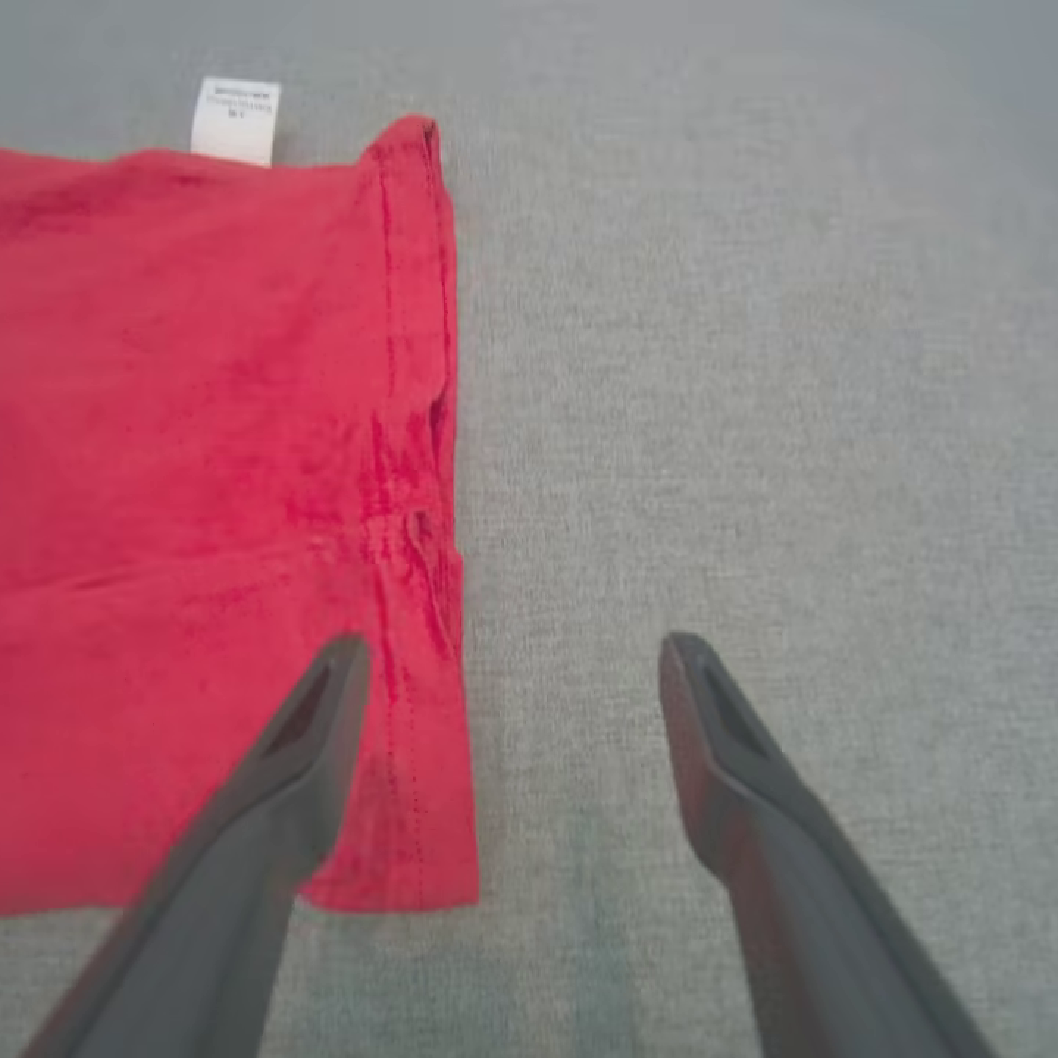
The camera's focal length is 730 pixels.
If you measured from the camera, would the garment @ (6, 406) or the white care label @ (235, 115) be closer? the garment
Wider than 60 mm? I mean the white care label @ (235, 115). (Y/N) N
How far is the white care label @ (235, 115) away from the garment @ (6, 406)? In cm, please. 12 cm
